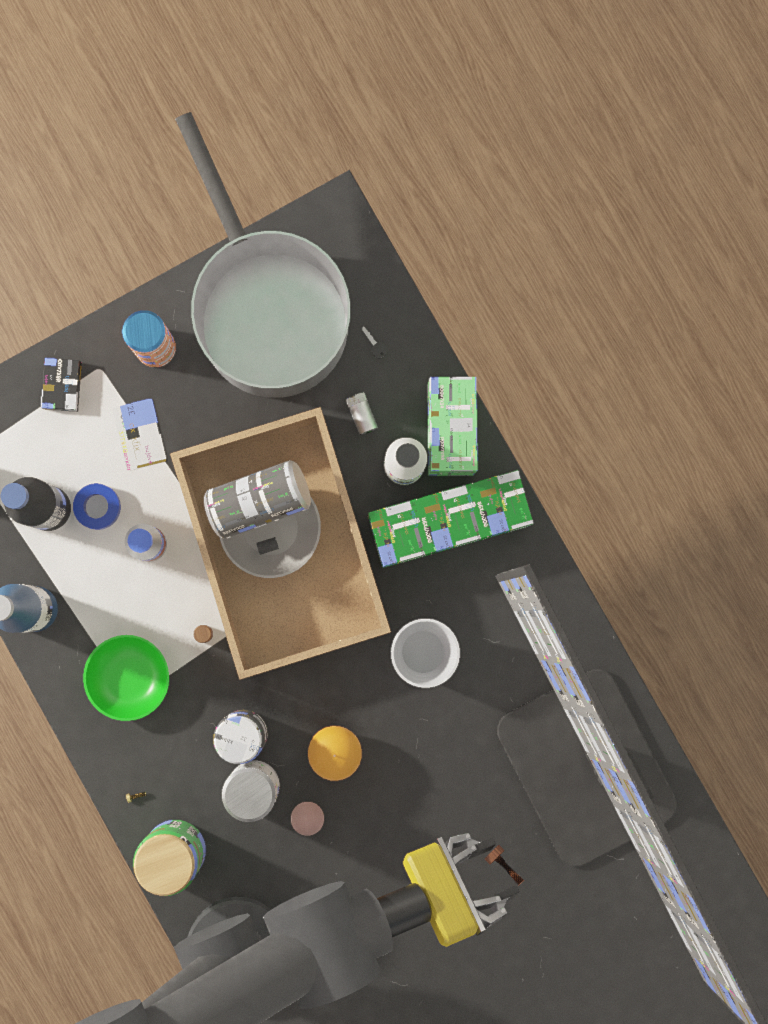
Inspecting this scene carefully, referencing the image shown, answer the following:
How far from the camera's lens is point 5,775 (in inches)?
118.01

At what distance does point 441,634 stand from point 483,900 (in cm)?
38.4

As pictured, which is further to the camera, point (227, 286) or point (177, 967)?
point (177, 967)

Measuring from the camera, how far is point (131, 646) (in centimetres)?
221.3

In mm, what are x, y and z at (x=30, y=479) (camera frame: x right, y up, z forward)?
(-433, 40, 2087)

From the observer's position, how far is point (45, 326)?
120.02 inches

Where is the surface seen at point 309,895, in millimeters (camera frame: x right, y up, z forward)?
(-84, -432, 1918)

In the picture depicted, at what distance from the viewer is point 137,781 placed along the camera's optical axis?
2.215 m

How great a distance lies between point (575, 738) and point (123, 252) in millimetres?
1342

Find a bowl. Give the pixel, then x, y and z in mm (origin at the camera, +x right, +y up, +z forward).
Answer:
(126, 677), at (-336, -216, 2218)

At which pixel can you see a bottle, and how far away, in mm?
(145, 542), 2127 mm

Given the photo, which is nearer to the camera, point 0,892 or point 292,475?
point 292,475

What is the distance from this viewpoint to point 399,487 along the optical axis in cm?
224.5

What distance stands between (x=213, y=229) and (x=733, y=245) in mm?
940

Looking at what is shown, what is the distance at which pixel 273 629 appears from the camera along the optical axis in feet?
7.307

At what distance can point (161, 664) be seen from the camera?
2.205 metres

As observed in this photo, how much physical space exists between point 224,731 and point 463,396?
20.48 inches

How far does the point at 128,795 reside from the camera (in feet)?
7.228

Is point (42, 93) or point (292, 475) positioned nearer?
point (292, 475)
